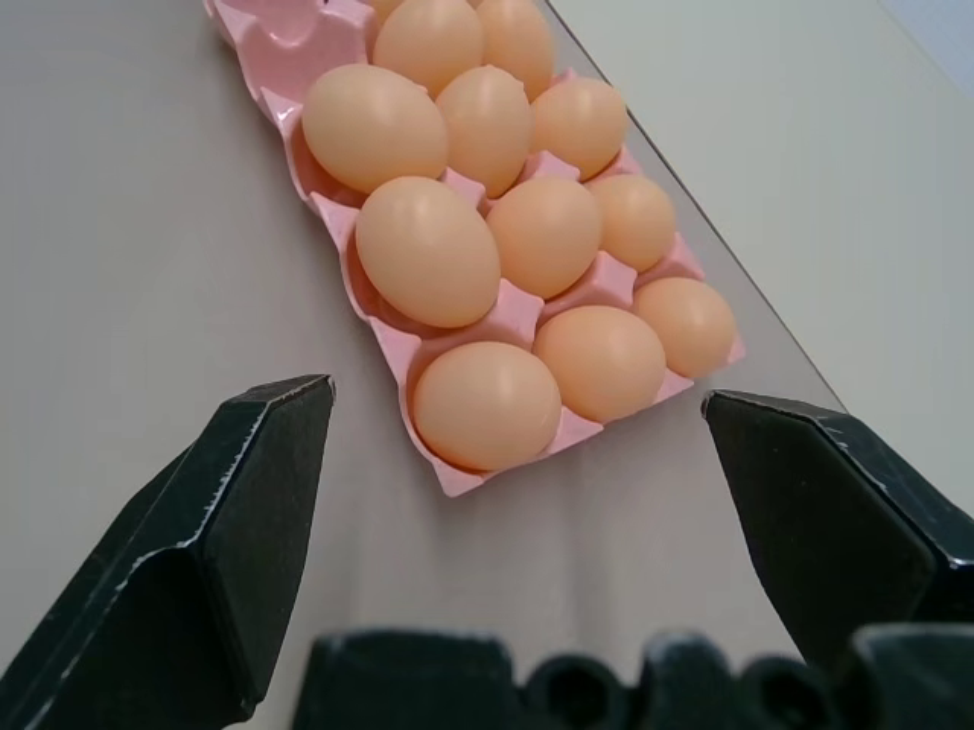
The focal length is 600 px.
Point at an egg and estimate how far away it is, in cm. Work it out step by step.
Pixel: (484, 399)
Edge pixels: (413, 406), (560, 406)
Size in the image = 560 - 413 = 147 px
Actual size ≈ 4.3 cm
Distance = focal length × actual size / size in the image = 600 × 4.3 / 147 = 17.6 cm
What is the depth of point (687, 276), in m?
0.234
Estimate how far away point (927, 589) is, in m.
0.058
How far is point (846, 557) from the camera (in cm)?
6.8
